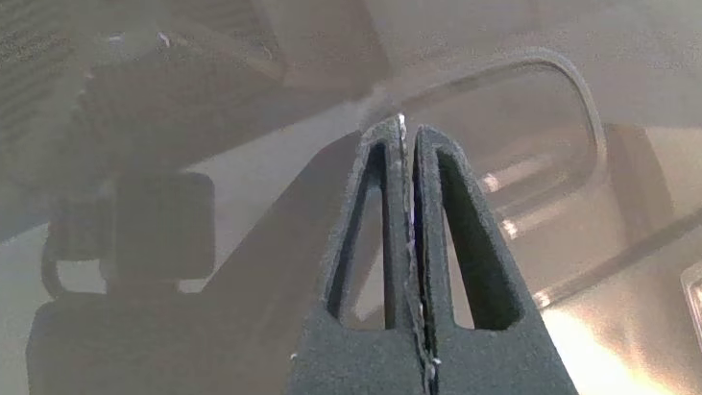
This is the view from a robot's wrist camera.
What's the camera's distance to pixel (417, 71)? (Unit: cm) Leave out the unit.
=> 15.9
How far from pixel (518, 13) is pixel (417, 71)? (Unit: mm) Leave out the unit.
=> 35
